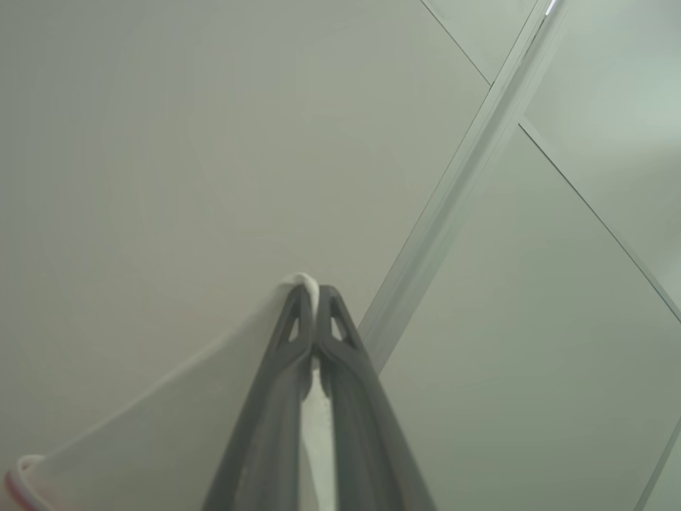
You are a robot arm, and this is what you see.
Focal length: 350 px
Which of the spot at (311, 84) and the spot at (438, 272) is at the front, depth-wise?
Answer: spot at (311, 84)
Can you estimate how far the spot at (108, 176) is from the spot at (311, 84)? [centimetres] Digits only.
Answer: 22.9
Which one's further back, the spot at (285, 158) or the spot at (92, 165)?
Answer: spot at (285, 158)
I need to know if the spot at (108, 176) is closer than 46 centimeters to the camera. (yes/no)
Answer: Yes.
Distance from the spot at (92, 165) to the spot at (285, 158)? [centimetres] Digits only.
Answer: 18.2
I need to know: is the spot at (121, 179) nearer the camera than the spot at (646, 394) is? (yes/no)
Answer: Yes.
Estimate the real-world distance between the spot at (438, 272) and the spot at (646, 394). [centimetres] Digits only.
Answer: 67.1
